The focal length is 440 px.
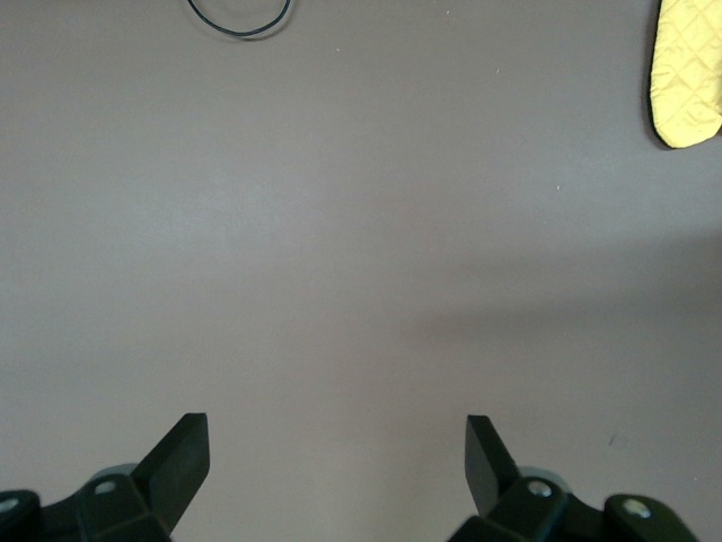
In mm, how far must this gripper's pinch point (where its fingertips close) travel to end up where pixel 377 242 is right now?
464

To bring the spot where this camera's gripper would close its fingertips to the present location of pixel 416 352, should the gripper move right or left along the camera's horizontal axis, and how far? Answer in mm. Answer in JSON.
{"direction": "right", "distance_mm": 85}

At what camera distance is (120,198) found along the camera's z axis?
614 mm

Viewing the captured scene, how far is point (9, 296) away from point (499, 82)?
2.490ft

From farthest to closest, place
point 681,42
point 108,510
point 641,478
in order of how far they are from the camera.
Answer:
1. point 641,478
2. point 681,42
3. point 108,510

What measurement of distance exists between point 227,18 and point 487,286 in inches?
20.21

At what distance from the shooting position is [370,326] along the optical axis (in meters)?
0.626

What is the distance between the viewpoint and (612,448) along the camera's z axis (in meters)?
0.641

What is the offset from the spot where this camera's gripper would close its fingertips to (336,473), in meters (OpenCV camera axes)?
(-0.031, 0.233, 0.486)

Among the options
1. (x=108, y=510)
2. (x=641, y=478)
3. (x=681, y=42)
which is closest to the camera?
(x=108, y=510)

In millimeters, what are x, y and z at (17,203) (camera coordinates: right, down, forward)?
(-494, -103, 617)

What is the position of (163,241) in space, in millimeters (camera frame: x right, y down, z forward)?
(-287, -49, 619)

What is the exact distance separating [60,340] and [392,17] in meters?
0.657

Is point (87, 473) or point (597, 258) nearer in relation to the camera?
point (597, 258)

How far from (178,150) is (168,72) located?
0.106 m

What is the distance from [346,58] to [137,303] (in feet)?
1.491

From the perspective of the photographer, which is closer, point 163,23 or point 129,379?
point 163,23

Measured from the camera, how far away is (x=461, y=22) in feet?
1.919

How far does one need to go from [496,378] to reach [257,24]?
596 millimetres

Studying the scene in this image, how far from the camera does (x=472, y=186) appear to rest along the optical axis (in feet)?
1.986

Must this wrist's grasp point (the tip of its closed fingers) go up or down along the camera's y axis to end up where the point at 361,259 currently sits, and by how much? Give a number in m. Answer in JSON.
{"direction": "up", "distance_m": 0.086}

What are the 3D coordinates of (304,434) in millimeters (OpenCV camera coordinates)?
(-89, 234, 644)

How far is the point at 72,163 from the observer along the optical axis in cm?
61.0

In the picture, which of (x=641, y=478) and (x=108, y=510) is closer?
(x=108, y=510)

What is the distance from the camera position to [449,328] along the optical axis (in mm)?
625

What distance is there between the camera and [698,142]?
0.582m

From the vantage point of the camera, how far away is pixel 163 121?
0.603m
